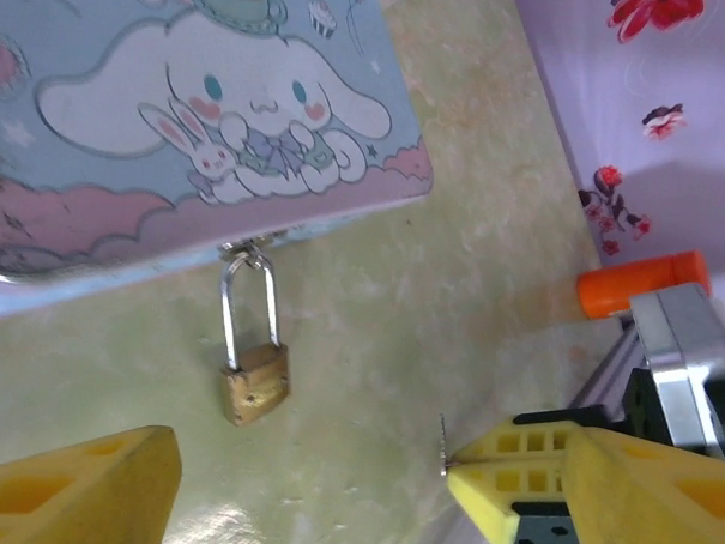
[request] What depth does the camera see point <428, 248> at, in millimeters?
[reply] 328 mm
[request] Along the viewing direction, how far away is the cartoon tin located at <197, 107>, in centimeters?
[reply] 13.6 cm
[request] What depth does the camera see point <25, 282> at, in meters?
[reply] 0.098 m
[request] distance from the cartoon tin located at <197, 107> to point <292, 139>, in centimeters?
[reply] 3.4 cm
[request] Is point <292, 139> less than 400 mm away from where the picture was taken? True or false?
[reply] true
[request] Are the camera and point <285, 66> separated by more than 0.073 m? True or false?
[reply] true
